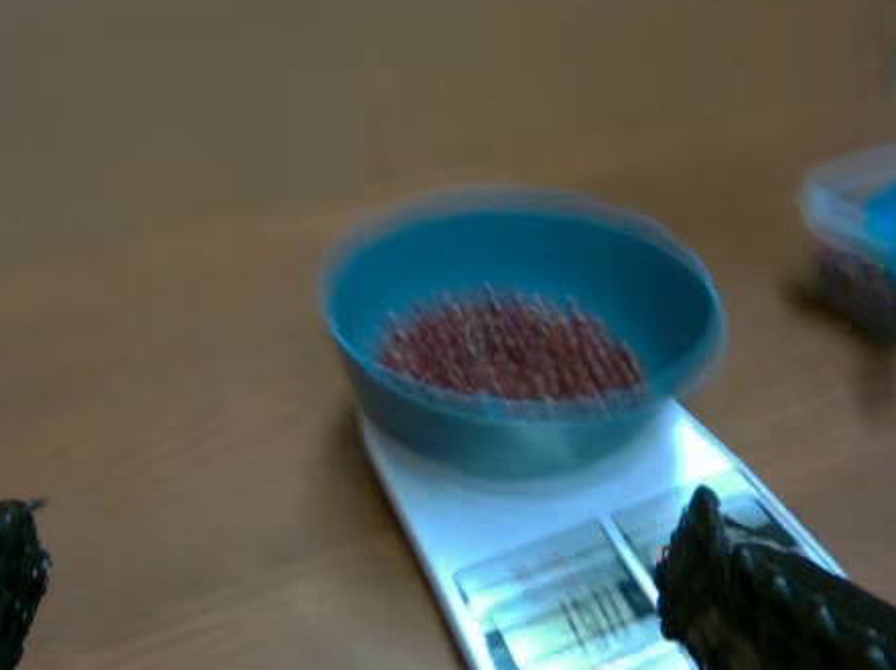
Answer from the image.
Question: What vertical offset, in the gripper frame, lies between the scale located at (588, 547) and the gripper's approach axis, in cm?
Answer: 13.8 cm down

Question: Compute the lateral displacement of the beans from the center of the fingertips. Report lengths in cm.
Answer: 7.2 cm right

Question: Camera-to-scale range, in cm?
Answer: about 27.3 cm

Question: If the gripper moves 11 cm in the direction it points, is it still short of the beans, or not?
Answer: yes

